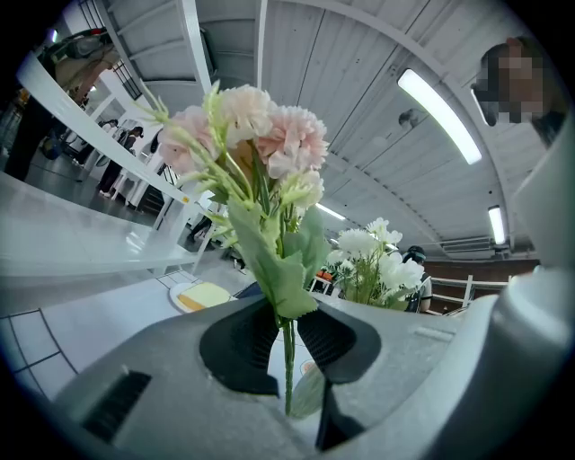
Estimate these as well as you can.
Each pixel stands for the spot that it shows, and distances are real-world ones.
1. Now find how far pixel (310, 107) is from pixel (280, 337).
242.0 cm
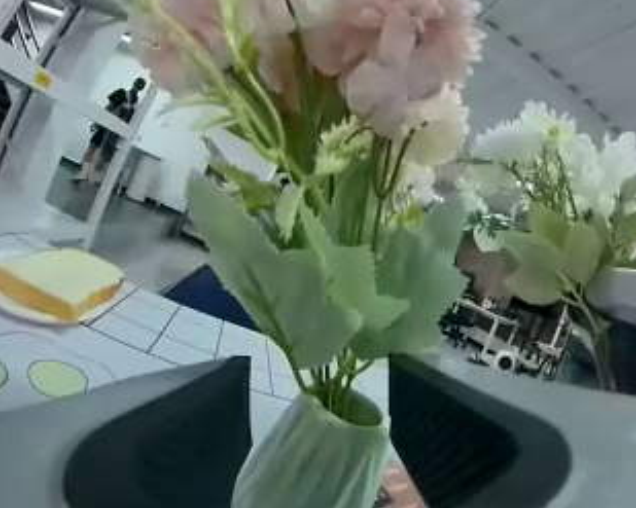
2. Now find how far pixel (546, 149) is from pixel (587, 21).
243.3 cm
